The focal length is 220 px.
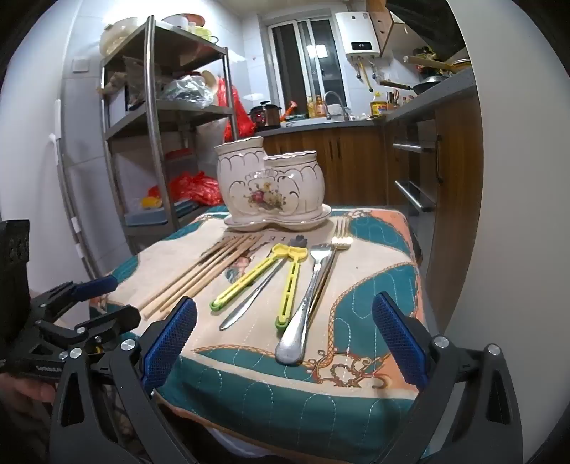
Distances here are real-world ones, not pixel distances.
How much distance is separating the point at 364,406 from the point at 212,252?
0.283 m

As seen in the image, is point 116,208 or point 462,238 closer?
point 462,238

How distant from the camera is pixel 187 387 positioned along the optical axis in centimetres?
11.8

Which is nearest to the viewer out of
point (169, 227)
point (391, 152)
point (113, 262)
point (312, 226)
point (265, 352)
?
point (265, 352)

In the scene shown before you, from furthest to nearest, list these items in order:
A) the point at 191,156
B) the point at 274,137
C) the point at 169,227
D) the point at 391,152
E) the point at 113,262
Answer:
the point at 274,137 → the point at 391,152 → the point at 191,156 → the point at 113,262 → the point at 169,227

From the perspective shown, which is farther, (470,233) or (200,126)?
(200,126)

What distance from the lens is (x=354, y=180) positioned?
5.477 feet

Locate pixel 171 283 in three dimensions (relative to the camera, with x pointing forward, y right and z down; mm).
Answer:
(245, -144, 60)

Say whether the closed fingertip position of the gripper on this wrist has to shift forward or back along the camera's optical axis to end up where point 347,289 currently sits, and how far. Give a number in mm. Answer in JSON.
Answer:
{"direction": "forward", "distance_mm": 66}

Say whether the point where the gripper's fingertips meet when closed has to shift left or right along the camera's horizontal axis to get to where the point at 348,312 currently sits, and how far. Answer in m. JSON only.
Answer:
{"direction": "right", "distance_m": 0.051}

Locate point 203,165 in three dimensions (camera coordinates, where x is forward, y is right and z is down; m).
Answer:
(1.292, -0.525, -0.456)

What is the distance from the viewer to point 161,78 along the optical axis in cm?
85.7

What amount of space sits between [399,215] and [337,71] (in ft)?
7.666

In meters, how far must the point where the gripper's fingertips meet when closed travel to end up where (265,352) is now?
0.052

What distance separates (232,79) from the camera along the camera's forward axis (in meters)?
1.615

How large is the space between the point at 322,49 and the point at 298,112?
33.75 inches

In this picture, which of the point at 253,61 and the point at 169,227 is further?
the point at 253,61

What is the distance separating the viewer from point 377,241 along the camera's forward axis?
0.271 m

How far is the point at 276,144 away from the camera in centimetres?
170.9

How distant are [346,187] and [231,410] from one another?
5.791 ft

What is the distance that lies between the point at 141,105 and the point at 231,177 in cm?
55.8

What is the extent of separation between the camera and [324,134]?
157.7cm

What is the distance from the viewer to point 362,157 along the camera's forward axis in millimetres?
1572

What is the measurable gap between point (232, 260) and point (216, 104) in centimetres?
92.3

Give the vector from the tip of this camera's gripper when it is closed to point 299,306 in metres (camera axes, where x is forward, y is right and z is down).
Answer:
(0.047, 0.011, 0.022)

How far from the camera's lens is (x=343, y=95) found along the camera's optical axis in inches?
76.76

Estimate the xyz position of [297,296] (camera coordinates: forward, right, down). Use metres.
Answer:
(0.198, 0.011, 0.056)
